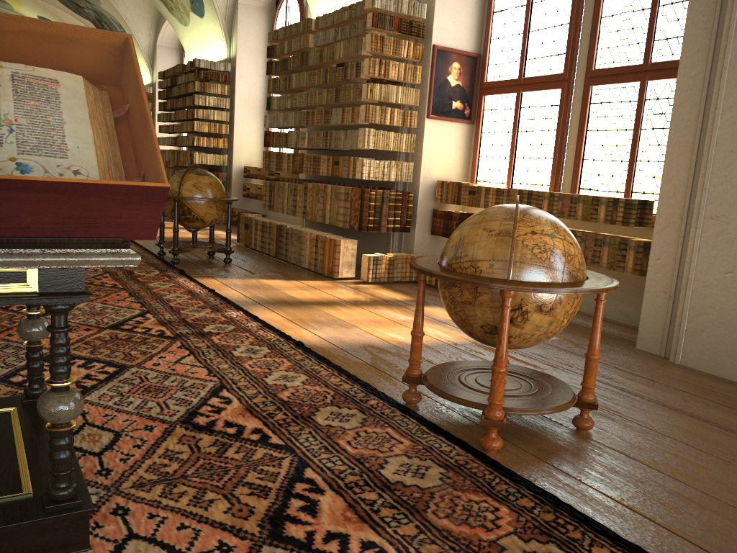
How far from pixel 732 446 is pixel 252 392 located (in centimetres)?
307

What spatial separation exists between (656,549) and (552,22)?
23.5 ft

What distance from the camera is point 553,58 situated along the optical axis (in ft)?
26.9

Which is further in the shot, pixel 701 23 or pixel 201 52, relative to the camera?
pixel 201 52

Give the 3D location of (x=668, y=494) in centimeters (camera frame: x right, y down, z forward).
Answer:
(154, 105, 328)

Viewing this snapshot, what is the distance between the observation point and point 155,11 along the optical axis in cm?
2093

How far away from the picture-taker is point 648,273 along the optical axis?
6.16 metres

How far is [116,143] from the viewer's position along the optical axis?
2.09 meters

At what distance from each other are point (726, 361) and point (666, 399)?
108 centimetres

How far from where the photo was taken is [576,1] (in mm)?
7803

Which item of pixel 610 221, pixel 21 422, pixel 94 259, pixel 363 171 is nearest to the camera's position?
pixel 94 259

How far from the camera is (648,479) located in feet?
11.3

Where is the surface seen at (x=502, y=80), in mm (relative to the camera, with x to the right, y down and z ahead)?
(1876, -2919, 8919)

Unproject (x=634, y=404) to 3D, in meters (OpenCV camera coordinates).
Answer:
(1.93, 0.84, 4.63)

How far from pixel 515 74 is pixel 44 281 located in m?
7.87

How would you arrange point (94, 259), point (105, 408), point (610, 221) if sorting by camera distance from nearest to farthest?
point (94, 259), point (105, 408), point (610, 221)

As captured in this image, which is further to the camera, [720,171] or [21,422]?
[720,171]

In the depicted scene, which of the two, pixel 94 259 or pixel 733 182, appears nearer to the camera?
pixel 94 259

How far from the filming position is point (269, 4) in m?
15.4

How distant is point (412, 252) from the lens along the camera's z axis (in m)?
9.47

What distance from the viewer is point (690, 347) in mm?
5735

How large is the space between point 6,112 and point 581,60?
7.33 m

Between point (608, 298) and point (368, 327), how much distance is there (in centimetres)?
316
